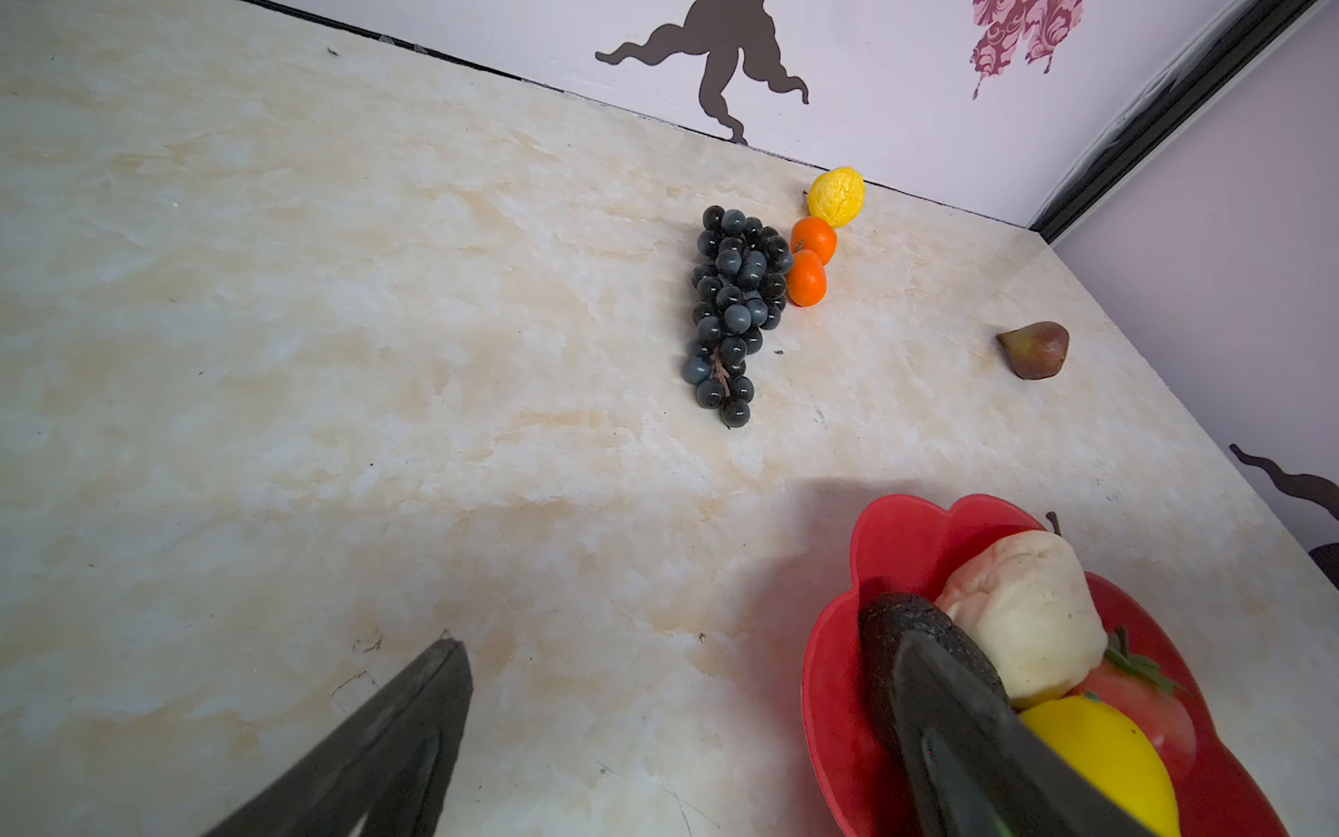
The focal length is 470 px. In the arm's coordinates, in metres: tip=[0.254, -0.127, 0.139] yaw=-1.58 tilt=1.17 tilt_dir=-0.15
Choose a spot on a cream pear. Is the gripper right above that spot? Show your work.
Cream pear: pixel (1030, 608)
Where the gripper would land: (574, 734)
Error right in the image ≈ 0.203 m
Error up in the image ≈ 0.047 m
Image right, in the arm's axes = (cos(yaw), sin(yaw)) = (cos(-1.58), sin(-1.58)) = (-0.009, -1.000)
Image up, in the arm's axes = (-sin(yaw), cos(yaw)) = (1.000, -0.009)
Move = error right * image right + error up * image up = 0.203 * (-0.009, -1.000) + 0.047 * (1.000, -0.009) = (0.045, -0.203) m
Goal = tip + move = (0.254, -0.127) + (0.045, -0.203) = (0.299, -0.330) m
Length of the move = sqrt(0.045^2 + (-0.203)^2) = 0.208 m
Lined up (within 0.02 m)? 0.208 >= 0.02, so no
